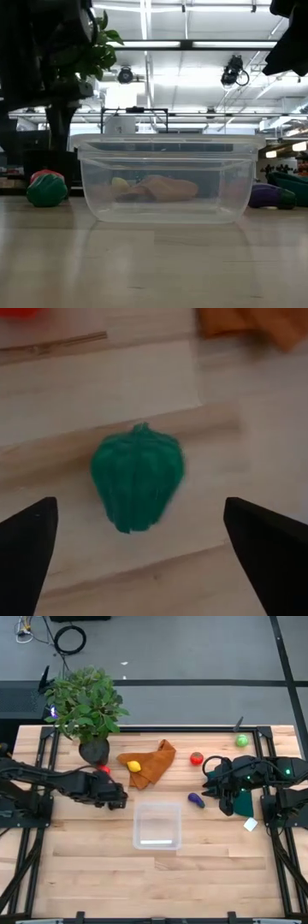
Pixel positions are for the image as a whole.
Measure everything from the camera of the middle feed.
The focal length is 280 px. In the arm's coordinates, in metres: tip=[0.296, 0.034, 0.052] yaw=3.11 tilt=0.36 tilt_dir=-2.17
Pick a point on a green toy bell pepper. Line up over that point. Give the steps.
Green toy bell pepper: at (137, 477)
Going straight down, the gripper lands at: (127, 501)
Error right in the picture ≈ 0.005 m
Error up in the picture ≈ 0.011 m
Picture right, in the arm's axes = (cos(yaw), sin(yaw)) = (cos(3.11), sin(3.11)) = (-1.000, 0.032)
Picture up, in the arm's axes = (-sin(yaw), cos(yaw)) = (-0.032, -1.000)
Move = error right × picture right + error up × picture up = 0.005 × (-1.000, 0.032) + 0.011 × (-0.032, -1.000) = (-0.005, -0.011) m
Goal = tip + move = (0.296, 0.034) + (-0.005, -0.011) = (0.291, 0.023) m
Distance to move = √((-0.005)² + (-0.011)²) = 0.012 m
Lined up before moving (within 0.02 m)? 0.012 < 0.02, so yes
